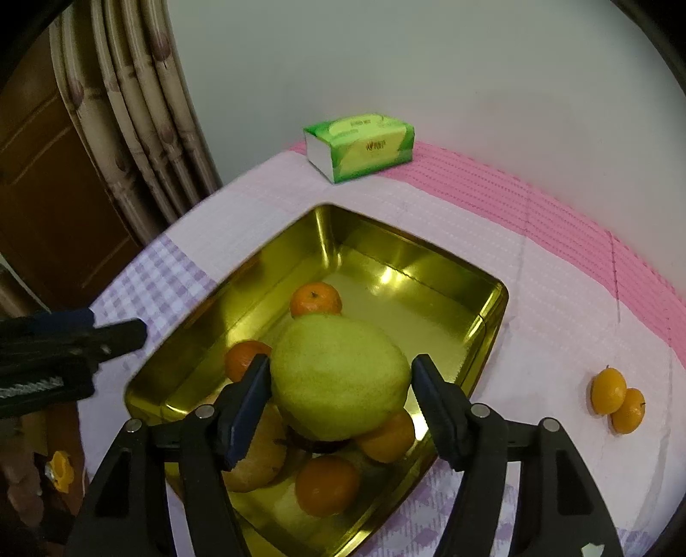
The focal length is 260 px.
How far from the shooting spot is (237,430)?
0.225 feet

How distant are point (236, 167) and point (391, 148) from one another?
2.341ft

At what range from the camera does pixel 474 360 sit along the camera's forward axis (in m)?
0.16

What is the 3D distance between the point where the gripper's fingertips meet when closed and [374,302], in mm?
90

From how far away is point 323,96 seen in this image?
1.380 feet

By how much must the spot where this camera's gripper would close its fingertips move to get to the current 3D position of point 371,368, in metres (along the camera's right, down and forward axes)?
(0.010, -0.007, -0.034)

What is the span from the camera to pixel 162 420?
0.507ft

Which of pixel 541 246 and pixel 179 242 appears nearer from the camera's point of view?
pixel 541 246

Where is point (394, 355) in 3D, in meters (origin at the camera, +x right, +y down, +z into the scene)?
(0.021, 0.026, 0.102)

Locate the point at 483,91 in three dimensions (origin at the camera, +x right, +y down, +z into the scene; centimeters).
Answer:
(20.2, -28.3, 25.4)

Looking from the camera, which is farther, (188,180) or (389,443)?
(188,180)

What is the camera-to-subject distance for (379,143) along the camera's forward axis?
302 mm

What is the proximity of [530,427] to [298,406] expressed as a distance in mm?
85

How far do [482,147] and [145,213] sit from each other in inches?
42.06

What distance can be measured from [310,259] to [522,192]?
31.4 cm

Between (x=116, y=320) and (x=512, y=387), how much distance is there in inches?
15.56

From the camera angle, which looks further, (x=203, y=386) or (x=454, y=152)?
(x=454, y=152)

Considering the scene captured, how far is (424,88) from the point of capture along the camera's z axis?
1.007 ft

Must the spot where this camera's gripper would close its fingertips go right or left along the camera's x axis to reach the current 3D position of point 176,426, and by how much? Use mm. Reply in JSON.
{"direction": "left", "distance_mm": 57}

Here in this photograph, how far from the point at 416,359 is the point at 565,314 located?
7.85 inches

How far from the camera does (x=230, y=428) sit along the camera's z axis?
66 millimetres

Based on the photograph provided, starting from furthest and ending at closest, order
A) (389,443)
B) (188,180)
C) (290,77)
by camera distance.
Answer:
(188,180)
(290,77)
(389,443)

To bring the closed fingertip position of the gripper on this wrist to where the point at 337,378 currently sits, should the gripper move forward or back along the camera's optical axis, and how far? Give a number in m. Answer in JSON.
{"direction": "back", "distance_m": 0.038}

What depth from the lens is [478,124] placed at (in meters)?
0.30

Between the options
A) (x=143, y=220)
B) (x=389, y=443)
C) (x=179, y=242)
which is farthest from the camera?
(x=143, y=220)

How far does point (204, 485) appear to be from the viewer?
4.3cm

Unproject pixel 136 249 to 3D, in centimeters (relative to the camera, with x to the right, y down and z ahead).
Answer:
(-90.9, -18.3, 90.1)
